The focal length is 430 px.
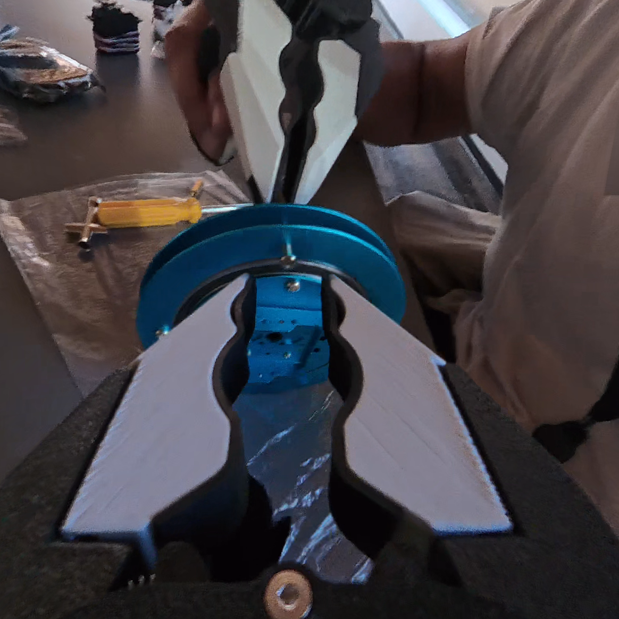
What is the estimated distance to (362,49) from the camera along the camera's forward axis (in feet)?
0.713

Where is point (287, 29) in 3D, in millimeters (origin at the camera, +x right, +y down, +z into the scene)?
(-10, -124, 192)

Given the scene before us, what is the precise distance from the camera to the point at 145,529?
0.200ft

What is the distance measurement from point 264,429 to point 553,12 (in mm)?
366

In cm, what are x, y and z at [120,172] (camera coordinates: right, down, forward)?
(-15.0, -10.8, 33.5)

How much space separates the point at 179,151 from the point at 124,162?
5.1cm

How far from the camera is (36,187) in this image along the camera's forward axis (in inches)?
11.79

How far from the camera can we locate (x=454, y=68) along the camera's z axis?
16.10 inches

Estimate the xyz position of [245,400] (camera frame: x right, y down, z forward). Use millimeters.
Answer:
(-36, 51, 237)

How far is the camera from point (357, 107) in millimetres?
202

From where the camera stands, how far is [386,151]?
220.1 centimetres

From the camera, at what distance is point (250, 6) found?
18.5 cm

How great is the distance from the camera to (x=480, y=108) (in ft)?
1.310

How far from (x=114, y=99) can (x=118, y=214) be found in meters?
0.187

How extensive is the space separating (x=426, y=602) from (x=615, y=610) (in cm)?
2.5

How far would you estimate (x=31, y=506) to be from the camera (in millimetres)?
63
